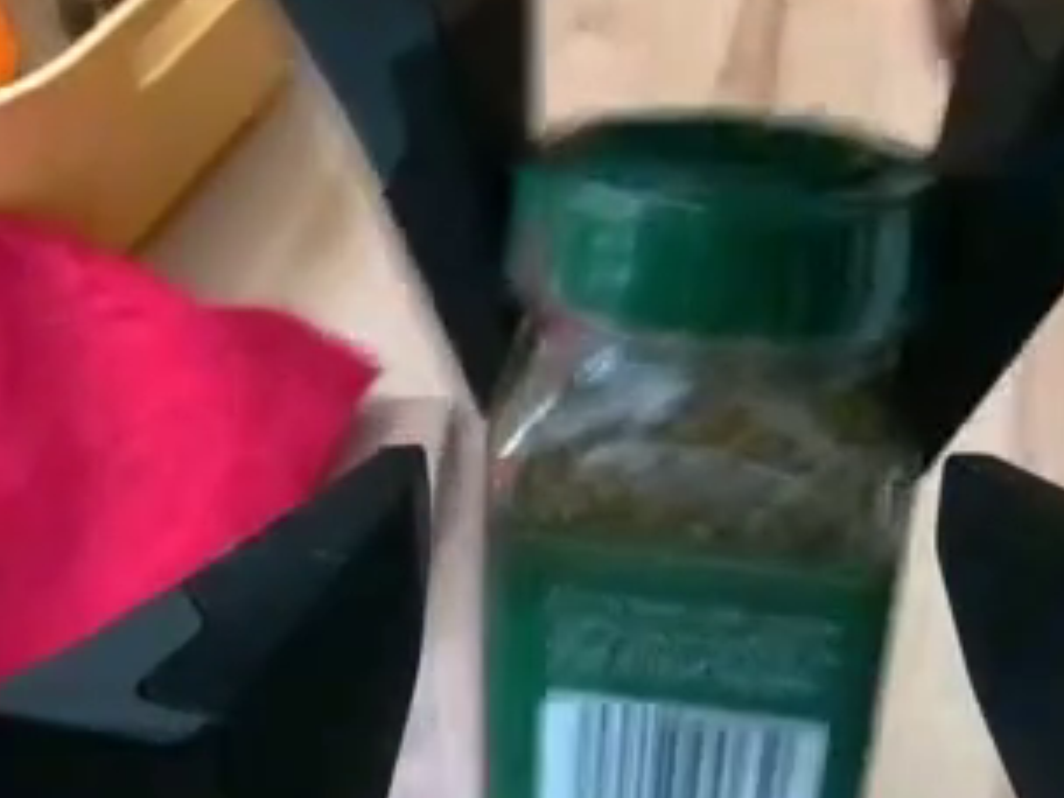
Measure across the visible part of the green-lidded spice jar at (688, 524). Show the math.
Real span ~ 4.0 cm
Edge pixels: (495, 517), (904, 532)
Apparent span = sqrt((904 - 495)**2 + (532 - 517)**2) = 409 px
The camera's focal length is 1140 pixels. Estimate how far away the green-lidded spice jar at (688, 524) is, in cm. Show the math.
Distance from the camera = focal length * real span / apparent span = 1140 * 4.0 / 409 = 11.1 cm
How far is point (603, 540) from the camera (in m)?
0.11
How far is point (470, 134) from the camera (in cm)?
11.1
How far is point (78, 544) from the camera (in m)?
0.23
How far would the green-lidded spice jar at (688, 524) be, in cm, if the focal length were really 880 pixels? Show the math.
Distance from the camera = focal length * real span / apparent span = 880 * 4.0 / 409 = 8.6 cm
